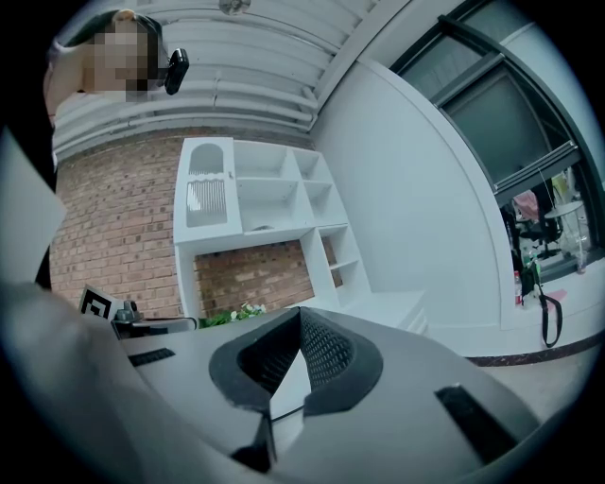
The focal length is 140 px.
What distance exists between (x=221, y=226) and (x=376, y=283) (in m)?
1.198

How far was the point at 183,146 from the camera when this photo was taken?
0.583 metres

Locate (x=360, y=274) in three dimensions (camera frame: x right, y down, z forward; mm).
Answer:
(384, 235, 901)

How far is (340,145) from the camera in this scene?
1238 mm

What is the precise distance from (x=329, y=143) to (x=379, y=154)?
0.638m

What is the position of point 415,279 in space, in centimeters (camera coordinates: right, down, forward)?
(79.2, 28.2, 83.8)

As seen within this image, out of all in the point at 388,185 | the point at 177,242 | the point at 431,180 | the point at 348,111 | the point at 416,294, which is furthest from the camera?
the point at 348,111

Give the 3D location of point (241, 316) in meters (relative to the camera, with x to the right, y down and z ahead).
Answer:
(-0.293, 0.366, 0.603)

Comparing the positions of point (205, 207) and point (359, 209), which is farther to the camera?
point (359, 209)

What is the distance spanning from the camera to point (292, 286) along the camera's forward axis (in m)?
0.970

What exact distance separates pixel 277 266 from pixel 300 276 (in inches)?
7.25

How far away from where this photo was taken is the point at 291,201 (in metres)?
0.987

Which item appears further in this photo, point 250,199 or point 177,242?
point 250,199

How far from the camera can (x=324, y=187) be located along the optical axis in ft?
3.411

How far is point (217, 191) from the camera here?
64.0cm

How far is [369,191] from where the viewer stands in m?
1.079

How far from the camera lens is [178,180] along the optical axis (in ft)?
1.757

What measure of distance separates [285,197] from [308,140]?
3.702 feet

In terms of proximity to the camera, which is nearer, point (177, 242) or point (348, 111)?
point (177, 242)

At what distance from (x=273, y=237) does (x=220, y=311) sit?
0.546 m

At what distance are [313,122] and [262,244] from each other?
4.787 ft

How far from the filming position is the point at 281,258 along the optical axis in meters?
0.996

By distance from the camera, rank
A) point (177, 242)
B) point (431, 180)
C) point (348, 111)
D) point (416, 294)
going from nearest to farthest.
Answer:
point (177, 242), point (416, 294), point (431, 180), point (348, 111)
